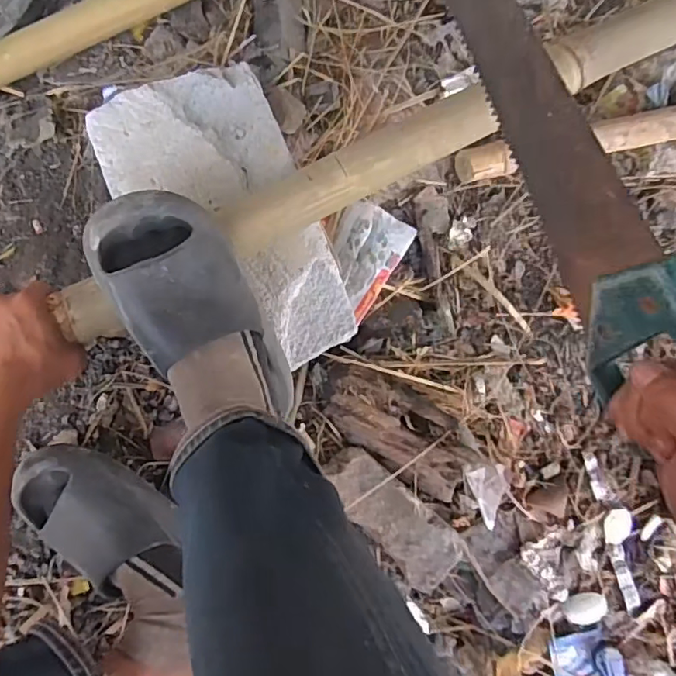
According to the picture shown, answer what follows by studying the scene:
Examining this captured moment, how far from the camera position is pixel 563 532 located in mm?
698

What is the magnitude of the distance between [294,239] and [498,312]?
0.283 m

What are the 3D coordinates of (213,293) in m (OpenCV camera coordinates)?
(-0.113, -0.041, 0.479)

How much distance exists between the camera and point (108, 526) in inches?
21.35

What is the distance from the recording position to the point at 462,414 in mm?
689

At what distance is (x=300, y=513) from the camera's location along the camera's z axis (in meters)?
0.322

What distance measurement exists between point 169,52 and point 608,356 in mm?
610

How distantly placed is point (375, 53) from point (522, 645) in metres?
0.714

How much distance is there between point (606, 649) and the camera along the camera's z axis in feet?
2.339

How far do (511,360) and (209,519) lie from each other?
0.494 metres

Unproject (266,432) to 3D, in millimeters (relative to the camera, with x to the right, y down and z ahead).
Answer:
(-55, 66, 409)

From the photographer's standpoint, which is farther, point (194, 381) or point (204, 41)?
point (204, 41)

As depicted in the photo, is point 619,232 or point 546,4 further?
point 546,4

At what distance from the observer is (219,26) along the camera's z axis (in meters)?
0.672

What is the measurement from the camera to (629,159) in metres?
0.743

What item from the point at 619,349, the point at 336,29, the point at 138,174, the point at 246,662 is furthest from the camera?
the point at 336,29

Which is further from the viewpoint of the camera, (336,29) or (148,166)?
(336,29)

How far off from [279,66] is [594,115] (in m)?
0.401

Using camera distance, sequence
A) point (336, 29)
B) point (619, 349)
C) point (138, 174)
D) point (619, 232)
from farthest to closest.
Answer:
point (336, 29)
point (138, 174)
point (619, 349)
point (619, 232)

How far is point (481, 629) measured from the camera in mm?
697

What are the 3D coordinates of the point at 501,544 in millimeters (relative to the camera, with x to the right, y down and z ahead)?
(173, 224, 690)

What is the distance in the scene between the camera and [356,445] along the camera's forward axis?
691 millimetres

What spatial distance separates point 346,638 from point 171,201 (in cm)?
35.4
